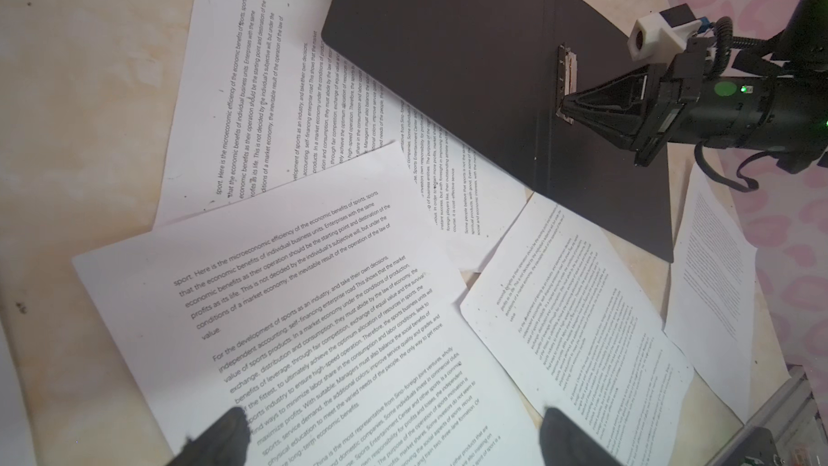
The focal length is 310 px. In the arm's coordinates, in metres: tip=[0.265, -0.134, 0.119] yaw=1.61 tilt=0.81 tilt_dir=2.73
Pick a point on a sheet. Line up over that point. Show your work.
Sheet: at (558, 309)
Going straight down, the gripper lands at: (314, 380)
Gap right in the image ~ 0.231 m
Gap up in the image ~ 0.046 m
Image right, in the arm's axes = (cos(yaw), sin(yaw)) = (cos(1.61), sin(1.61)) = (-0.039, 0.999)
Image up, in the arm's axes = (-sin(yaw), cos(yaw)) = (-0.999, -0.039)
Move = gap right * image right + gap up * image up = 0.231 * (-0.039, 0.999) + 0.046 * (-0.999, -0.039) = (-0.055, 0.229) m
Goal = tip + move = (0.265, -0.134) + (-0.055, 0.229) = (0.210, 0.095) m
Distance to move = sqrt((-0.055)**2 + 0.229**2) = 0.236 m
Lined up before moving (within 0.02 m)? 0.236 >= 0.02, so no
